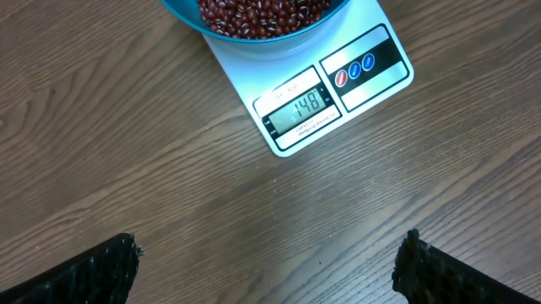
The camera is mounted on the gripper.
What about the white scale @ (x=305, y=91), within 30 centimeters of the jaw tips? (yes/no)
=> yes
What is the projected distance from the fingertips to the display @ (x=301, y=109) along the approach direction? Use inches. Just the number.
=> 7.1
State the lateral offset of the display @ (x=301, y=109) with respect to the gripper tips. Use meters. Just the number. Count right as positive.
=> 0.028
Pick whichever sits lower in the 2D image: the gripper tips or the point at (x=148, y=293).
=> the point at (x=148, y=293)
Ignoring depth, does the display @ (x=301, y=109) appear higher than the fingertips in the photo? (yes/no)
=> yes
